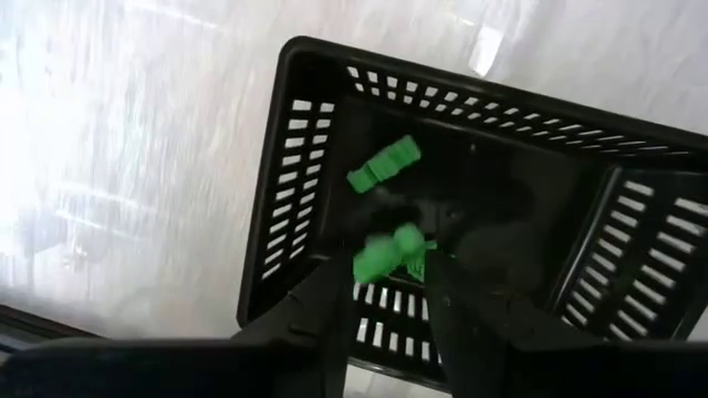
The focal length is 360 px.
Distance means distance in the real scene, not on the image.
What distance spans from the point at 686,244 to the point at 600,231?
0.035 m

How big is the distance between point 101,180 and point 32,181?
0.044 metres

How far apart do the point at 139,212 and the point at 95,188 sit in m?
0.028

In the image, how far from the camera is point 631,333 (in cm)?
13.8

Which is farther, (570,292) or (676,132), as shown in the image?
(570,292)

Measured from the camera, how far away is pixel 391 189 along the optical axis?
178 millimetres

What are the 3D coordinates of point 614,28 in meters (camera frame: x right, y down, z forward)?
(0.108, -0.073, 0.149)

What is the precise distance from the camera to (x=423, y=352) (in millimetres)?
159

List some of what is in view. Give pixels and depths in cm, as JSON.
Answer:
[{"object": "black basket", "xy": [297, 166], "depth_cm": 14.5}]

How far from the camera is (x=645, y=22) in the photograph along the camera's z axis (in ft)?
0.482

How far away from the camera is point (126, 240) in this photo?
0.209 m

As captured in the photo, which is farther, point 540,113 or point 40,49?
point 40,49

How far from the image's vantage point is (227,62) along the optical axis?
0.172m

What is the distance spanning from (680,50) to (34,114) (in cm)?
31.4

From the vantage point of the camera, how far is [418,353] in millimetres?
151

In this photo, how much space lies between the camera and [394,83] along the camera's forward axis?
161 millimetres

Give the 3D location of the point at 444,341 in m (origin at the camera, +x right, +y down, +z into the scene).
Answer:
(0.021, 0.034, 0.088)
